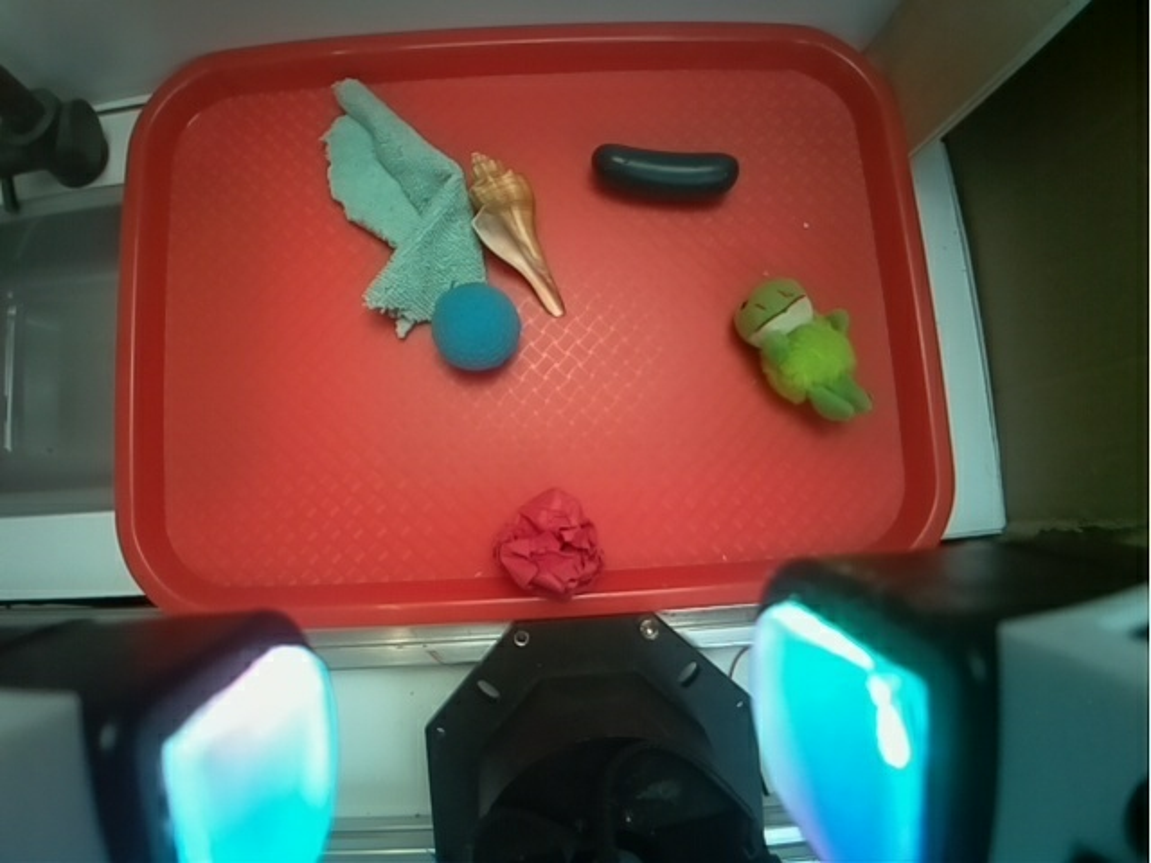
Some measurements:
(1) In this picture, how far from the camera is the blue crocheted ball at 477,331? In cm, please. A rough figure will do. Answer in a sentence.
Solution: In camera coordinates, the blue crocheted ball at 477,331 has a depth of 26 cm.
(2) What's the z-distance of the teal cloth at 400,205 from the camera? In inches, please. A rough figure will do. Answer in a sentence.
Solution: Relative to the camera, the teal cloth at 400,205 sits at a depth of 12 in.
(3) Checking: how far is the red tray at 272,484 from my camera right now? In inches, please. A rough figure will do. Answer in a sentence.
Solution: The camera sees the red tray at 272,484 at a depth of 11 in.
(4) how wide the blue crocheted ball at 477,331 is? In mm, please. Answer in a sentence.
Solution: The estimated width of the blue crocheted ball at 477,331 is 40 mm.
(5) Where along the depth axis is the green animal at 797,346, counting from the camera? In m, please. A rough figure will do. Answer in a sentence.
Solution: Looking through the camera, the green animal at 797,346 is about 0.27 m away.
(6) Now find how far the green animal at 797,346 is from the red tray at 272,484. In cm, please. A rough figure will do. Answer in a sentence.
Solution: The red tray at 272,484 and the green animal at 797,346 sit about 26 cm from each other.
